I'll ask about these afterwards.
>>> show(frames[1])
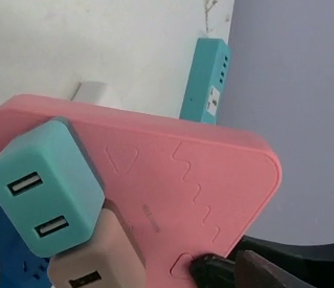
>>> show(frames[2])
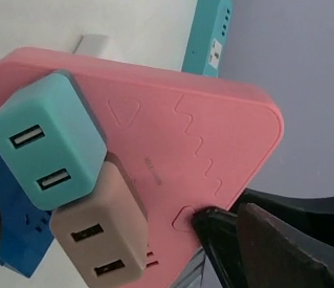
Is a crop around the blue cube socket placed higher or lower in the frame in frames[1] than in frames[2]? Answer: lower
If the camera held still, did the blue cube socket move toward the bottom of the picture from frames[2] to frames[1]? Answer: yes
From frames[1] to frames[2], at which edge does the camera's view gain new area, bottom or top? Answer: bottom
